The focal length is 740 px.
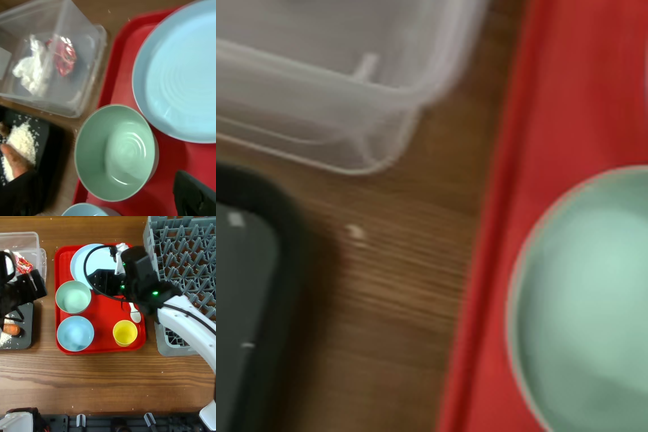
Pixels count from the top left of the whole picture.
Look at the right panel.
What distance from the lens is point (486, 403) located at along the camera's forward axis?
12.17 inches

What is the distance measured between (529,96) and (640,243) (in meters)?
0.082

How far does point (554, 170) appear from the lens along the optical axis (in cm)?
32.5

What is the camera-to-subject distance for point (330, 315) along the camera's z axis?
0.304 m

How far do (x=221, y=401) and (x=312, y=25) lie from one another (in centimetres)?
15.5

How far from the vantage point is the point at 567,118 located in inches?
12.97

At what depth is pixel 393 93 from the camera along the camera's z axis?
0.689ft

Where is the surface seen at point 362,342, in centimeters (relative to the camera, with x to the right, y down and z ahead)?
(-2.8, 5.2, 30.5)

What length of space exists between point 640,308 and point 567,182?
0.065 meters

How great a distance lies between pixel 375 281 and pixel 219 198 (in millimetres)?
71

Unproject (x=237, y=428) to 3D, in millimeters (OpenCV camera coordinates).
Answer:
(-74, 81, 286)

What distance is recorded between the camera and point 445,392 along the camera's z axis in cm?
30.9

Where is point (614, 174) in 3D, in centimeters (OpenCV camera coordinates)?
(7.3, -1.6, 28.8)

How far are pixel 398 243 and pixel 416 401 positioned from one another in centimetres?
6.6

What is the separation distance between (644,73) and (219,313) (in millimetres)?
216

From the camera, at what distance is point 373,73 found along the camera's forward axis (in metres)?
0.309

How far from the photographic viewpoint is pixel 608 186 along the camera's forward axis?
0.969 ft

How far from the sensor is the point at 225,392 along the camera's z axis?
29.1 cm
